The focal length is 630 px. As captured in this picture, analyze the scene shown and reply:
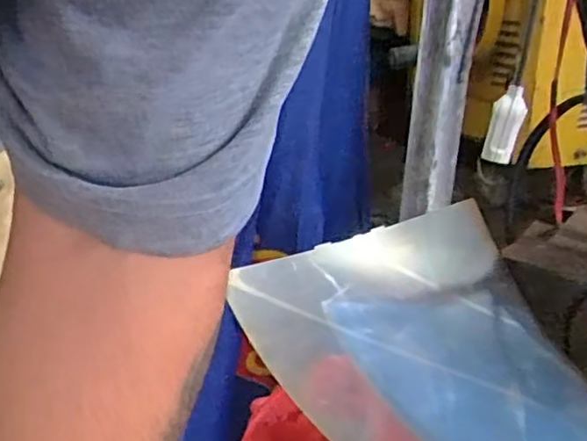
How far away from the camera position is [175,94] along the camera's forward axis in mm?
203

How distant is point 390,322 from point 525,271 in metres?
0.150

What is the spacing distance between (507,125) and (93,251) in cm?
24.4

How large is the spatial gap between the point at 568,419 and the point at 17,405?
0.472 metres

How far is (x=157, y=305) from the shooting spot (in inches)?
9.53

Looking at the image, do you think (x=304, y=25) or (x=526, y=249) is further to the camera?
(x=526, y=249)

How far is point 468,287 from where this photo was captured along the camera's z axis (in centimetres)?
60.4

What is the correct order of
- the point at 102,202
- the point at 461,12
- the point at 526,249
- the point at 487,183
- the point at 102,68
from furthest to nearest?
the point at 487,183 → the point at 526,249 → the point at 461,12 → the point at 102,202 → the point at 102,68

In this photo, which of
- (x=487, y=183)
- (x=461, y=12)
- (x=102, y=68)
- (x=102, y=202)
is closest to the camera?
(x=102, y=68)

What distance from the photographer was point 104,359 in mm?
240

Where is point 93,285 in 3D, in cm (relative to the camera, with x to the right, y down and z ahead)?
(-7.5, 2.5, 24.4)

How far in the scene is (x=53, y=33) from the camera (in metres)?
0.196

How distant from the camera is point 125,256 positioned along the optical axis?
9.47 inches

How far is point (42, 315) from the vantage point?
24.9cm

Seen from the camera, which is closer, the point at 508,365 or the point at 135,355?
the point at 135,355

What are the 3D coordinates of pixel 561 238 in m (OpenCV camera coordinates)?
(0.240, 0.016, 0.556)

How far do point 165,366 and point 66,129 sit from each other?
9.4cm

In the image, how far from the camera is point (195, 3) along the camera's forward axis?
190mm

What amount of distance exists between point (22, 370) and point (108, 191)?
0.084 meters

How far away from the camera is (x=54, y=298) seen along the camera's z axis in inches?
9.80

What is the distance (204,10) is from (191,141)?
0.046 metres

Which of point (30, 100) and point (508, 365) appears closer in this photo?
point (30, 100)

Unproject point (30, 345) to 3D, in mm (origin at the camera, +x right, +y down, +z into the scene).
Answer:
(-101, 48, 250)
